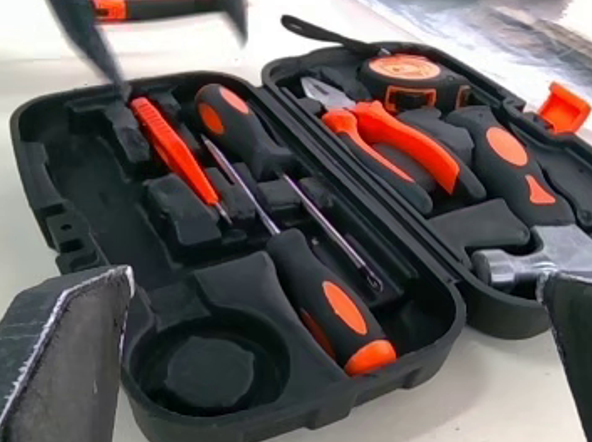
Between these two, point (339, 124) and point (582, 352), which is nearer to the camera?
point (582, 352)

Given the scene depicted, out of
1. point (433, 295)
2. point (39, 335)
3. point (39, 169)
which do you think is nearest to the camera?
point (39, 335)

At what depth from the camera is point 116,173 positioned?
1.163ft

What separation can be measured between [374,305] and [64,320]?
219 millimetres

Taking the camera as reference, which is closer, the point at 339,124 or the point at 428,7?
the point at 339,124

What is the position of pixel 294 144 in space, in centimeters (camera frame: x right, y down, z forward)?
(0.0, -4.1, 36.2)

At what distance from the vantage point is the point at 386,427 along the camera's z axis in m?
0.250

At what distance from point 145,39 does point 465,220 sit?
311mm

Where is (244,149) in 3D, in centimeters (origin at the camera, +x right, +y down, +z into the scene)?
(-2.7, -3.8, 35.8)

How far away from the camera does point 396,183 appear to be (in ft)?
1.093

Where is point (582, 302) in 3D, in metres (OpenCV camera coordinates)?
(0.039, 0.011, 0.090)

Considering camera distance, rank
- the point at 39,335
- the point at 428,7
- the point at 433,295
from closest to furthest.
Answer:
the point at 39,335, the point at 433,295, the point at 428,7

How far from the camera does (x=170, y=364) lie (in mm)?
241

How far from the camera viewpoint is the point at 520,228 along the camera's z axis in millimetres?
319

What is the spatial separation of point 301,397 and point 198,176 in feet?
0.462

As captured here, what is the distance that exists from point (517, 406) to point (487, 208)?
0.340ft

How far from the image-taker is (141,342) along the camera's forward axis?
24.4 centimetres

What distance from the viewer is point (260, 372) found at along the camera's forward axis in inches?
9.54

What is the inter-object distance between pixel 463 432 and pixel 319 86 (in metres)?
0.241

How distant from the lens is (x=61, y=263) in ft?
0.865

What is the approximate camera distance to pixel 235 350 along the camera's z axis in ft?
0.817

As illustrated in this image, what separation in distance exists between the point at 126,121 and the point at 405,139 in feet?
0.498
